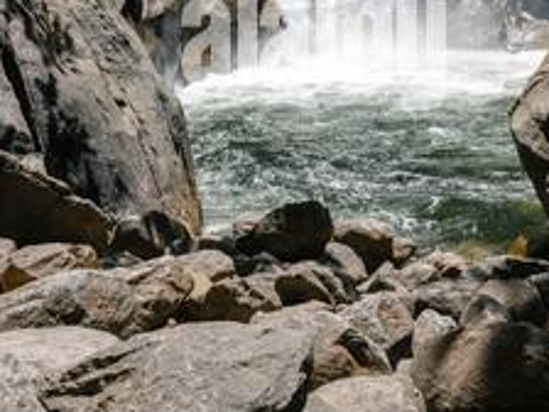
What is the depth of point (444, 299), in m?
6.10
